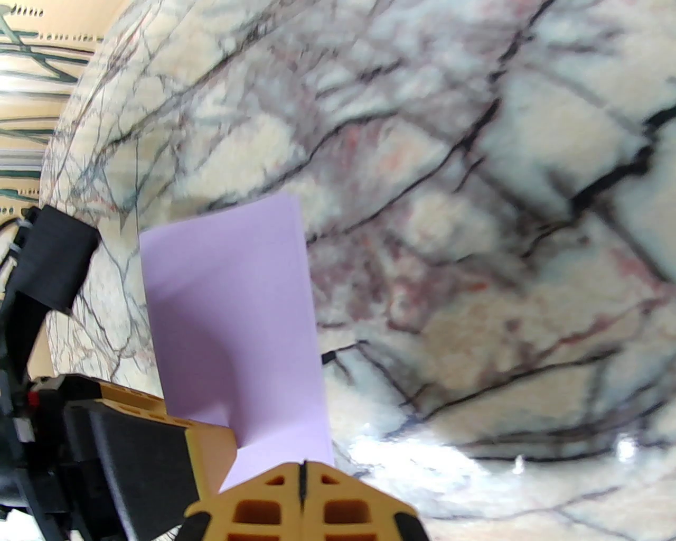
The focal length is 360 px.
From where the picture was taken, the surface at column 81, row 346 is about 35cm away.
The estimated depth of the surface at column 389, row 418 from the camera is 11cm.
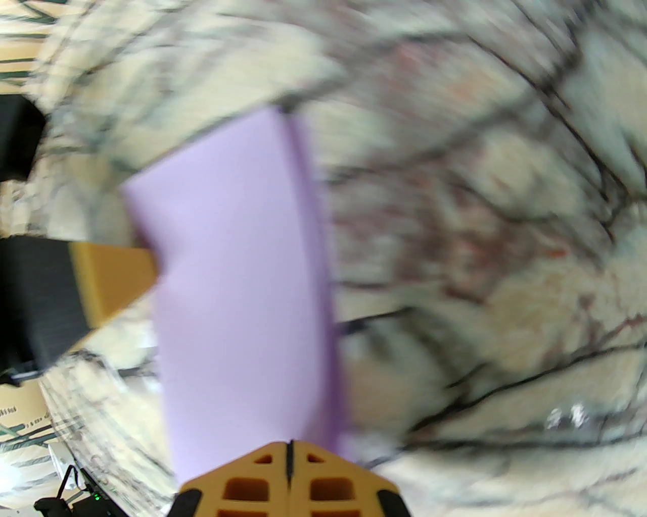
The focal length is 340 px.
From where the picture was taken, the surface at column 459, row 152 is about 7cm away.
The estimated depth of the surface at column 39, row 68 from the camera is 32cm.
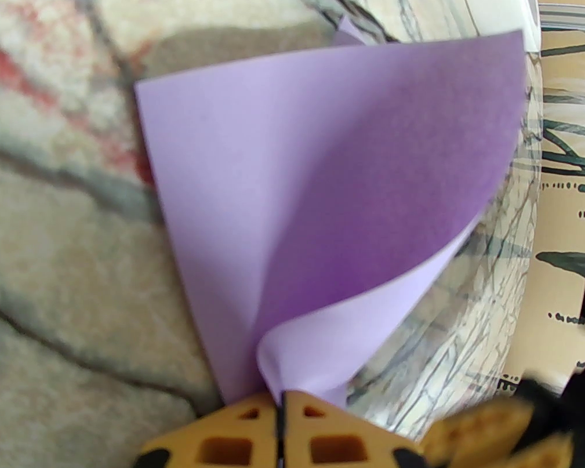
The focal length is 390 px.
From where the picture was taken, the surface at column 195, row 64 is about 7cm away.
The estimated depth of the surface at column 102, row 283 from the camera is 6cm.
